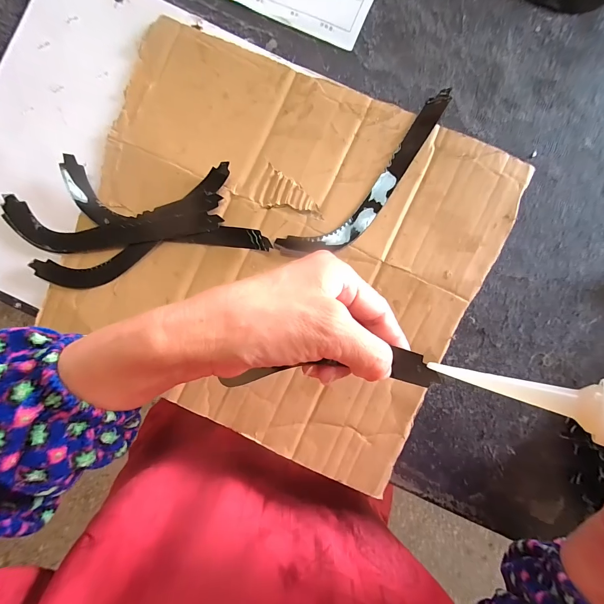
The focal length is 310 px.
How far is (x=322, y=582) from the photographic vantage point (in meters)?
0.223

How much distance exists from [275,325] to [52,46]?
0.376 metres

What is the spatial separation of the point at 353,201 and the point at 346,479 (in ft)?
0.835

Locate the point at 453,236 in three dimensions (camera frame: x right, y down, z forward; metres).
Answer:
(0.138, -0.060, 0.279)

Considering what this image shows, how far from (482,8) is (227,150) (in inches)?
11.02

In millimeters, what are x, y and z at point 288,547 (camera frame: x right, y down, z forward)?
(-11, 198, 247)

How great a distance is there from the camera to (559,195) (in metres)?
0.280

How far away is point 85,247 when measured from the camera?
0.289m

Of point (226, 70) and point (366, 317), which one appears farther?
point (226, 70)

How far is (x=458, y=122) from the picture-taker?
286 mm

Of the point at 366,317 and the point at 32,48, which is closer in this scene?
the point at 366,317

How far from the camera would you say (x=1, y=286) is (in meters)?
0.293

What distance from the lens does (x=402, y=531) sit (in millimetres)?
1076

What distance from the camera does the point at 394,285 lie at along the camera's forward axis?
0.280m

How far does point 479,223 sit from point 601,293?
0.424 ft

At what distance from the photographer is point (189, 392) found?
0.927 ft

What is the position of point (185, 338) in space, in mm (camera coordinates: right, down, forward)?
(-49, 15, 129)

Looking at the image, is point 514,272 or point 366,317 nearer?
point 366,317

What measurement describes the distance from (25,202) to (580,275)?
52.4 centimetres

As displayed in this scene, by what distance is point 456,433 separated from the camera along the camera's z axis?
28.5 centimetres

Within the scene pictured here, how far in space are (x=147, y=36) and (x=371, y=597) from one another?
1.652ft
